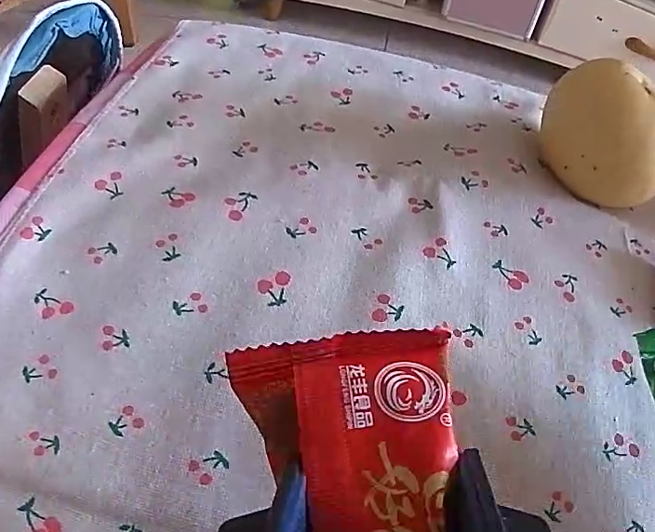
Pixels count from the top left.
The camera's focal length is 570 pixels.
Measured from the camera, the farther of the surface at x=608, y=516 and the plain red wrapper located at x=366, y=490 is the surface at x=608, y=516.
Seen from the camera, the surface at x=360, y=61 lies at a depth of 36.3 cm.
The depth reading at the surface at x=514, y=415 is 20.6 cm.
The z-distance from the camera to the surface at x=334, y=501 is 10.7 cm.
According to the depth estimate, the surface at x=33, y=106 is 32.1 cm from the camera.
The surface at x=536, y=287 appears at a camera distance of 25.2 cm.
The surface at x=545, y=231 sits 28.0 cm from the camera.
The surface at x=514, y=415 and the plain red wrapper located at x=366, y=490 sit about 11.8 cm from each other.
